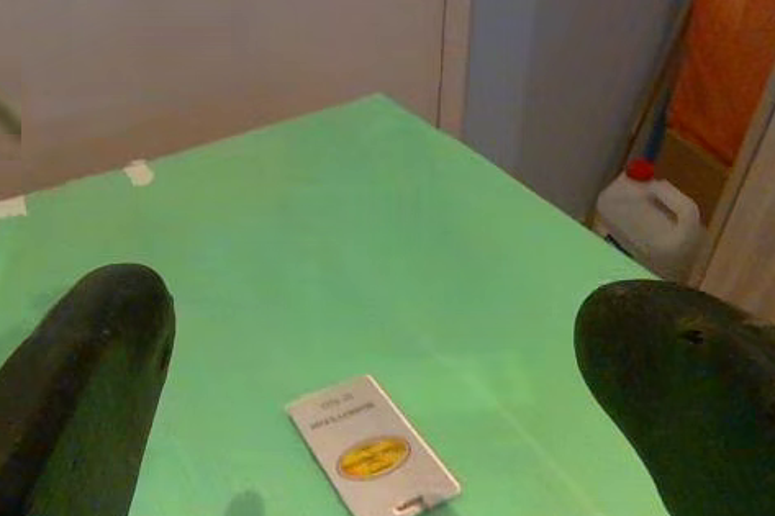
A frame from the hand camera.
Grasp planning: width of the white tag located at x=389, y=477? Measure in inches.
1.9 in.
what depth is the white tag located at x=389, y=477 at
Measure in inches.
11.5 in.
